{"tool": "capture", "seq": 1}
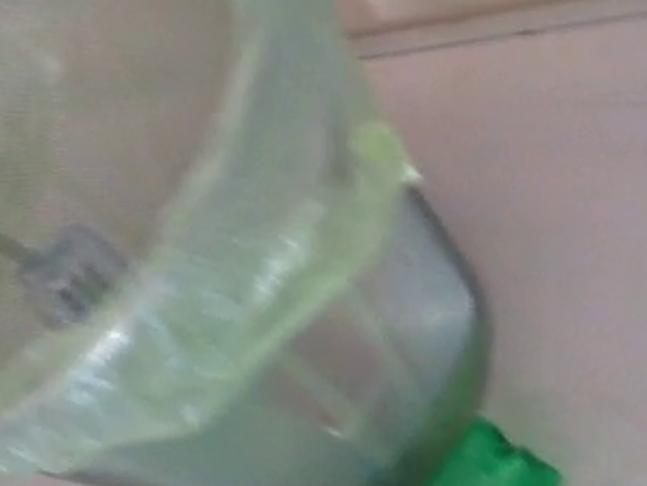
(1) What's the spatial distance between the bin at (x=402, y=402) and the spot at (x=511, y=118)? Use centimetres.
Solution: 23.6 centimetres.
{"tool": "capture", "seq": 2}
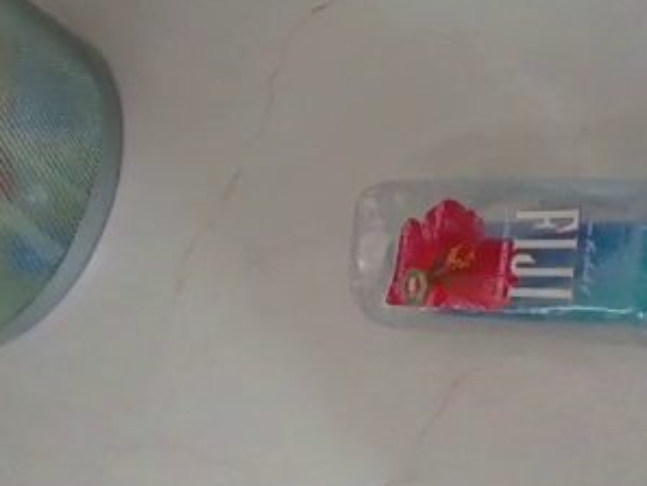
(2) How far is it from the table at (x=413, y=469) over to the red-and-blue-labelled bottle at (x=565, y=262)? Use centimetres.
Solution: 11.7 centimetres.
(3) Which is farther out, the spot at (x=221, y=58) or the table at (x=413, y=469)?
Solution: The spot at (x=221, y=58).
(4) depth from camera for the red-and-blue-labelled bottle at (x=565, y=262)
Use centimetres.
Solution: 28.7 centimetres.
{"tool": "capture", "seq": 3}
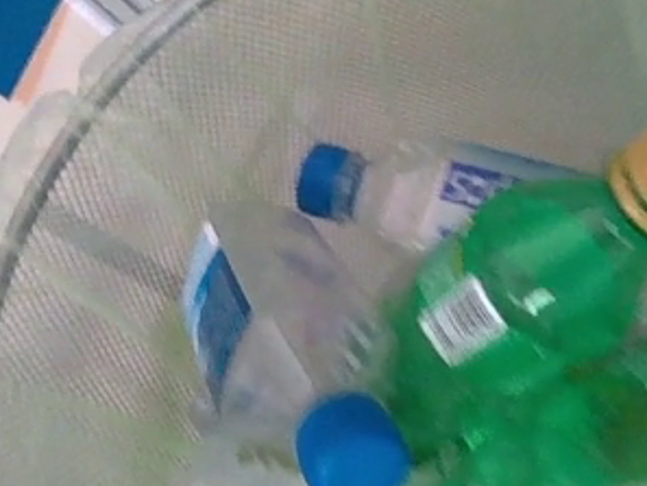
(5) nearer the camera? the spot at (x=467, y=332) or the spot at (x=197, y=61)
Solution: The spot at (x=467, y=332).
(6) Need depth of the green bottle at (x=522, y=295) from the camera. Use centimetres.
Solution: 25.0 centimetres.
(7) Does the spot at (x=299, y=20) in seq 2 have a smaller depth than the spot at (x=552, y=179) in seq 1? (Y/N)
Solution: Y.
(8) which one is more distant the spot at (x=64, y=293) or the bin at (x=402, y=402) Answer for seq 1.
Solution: The spot at (x=64, y=293).
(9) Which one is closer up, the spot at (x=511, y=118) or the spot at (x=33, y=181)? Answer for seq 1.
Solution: The spot at (x=33, y=181).
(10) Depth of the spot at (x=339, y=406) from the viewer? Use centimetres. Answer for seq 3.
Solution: 24.8 centimetres.
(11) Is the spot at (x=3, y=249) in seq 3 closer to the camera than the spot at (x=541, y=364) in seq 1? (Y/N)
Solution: Y.
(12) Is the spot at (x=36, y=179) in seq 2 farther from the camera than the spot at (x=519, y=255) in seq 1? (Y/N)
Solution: N.
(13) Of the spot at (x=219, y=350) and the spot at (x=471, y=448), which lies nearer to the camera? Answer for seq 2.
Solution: The spot at (x=471, y=448).
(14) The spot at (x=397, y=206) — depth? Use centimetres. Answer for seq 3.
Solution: 35.1 centimetres.
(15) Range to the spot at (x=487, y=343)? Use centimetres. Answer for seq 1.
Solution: 49.6 centimetres.
